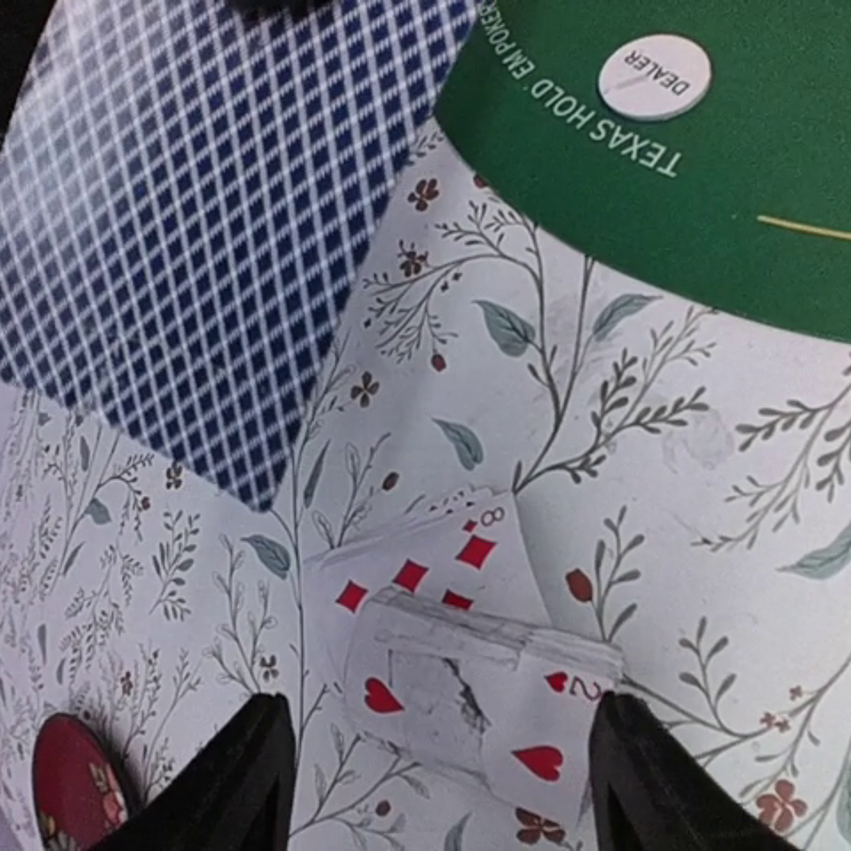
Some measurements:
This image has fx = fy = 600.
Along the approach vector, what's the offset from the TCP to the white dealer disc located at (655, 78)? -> 18.4 cm.
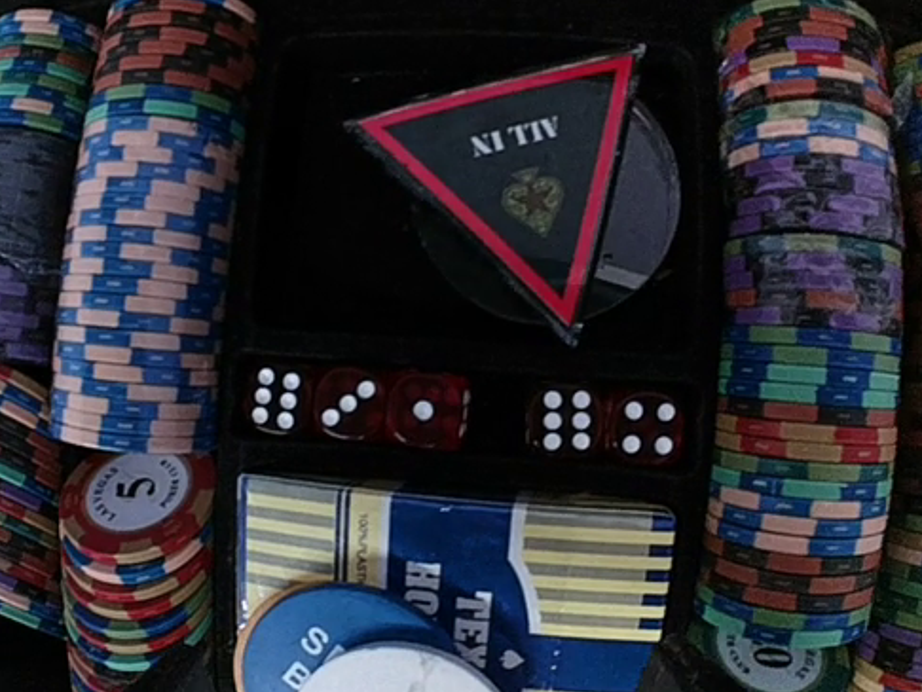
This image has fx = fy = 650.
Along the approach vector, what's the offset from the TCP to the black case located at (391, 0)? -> 8.7 cm.
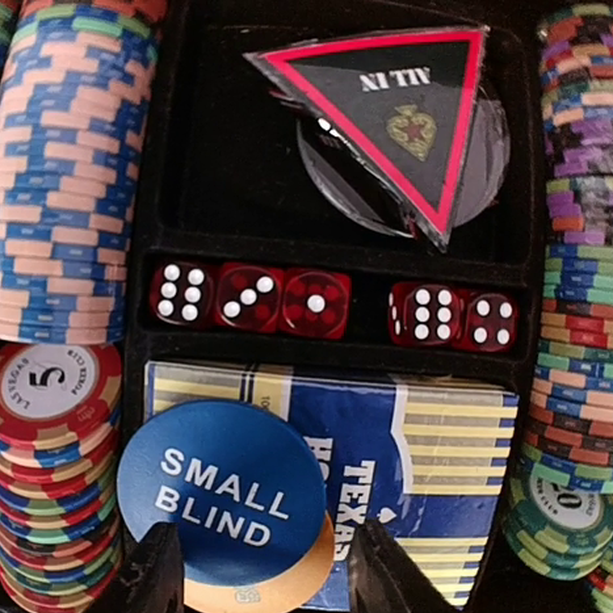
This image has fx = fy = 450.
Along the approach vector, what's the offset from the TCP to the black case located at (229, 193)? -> 5.9 cm.
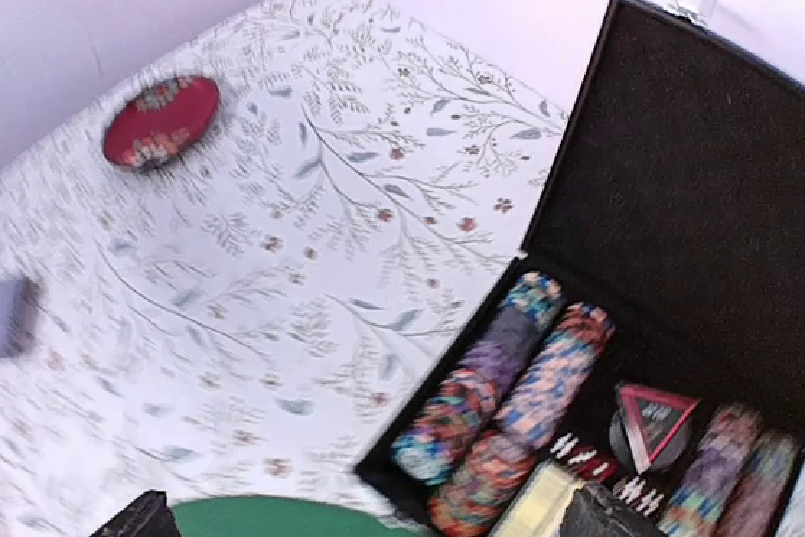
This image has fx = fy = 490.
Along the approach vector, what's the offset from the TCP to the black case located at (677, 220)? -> 19.6 cm.
